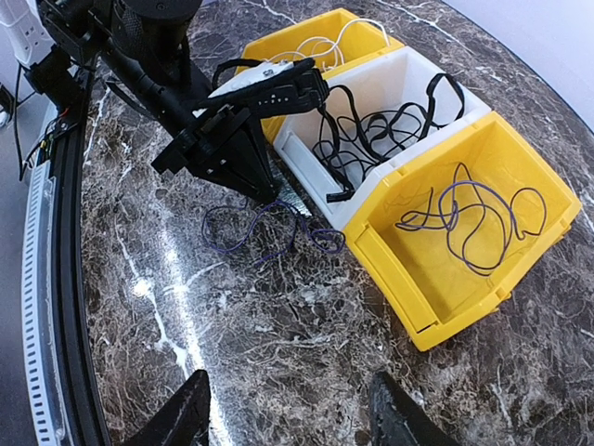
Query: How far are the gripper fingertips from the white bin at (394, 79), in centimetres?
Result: Looks like 32.3 cm.
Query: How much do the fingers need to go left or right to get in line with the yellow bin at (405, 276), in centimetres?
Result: 8.7 cm right or so.
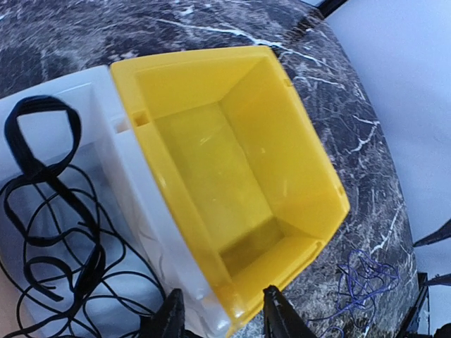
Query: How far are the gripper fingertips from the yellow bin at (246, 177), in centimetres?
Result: Looks like 13.6 cm.
